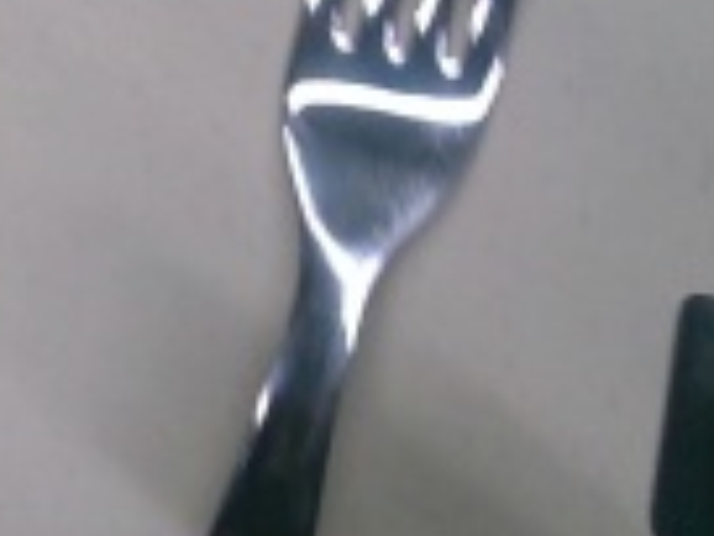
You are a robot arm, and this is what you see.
1. The wooden-handled steel fork at 349,233 and the point at 443,507: distance?
In the real scene, the wooden-handled steel fork at 349,233 and the point at 443,507 are separated by 0.04 metres, point to point.
2. Could you estimate how far the wooden-handled steel fork at 349,233 is from the camera?
The z-distance from the camera to the wooden-handled steel fork at 349,233 is 0.14 metres.
3. how far away is the point at 44,496 from the camera in this shot
The camera's distance to the point at 44,496 comes out to 0.14 metres.
4. For this image, determine the depth of the point at 443,507.
The camera's distance to the point at 443,507 comes out to 0.14 metres.
5. Let me know the depth of the point at 307,517.
Along the camera's viewing axis, the point at 307,517 is 0.14 metres out.
6. Tell me if the point at 112,423 is beyond 0.3 metres from the camera. (Y/N)
N
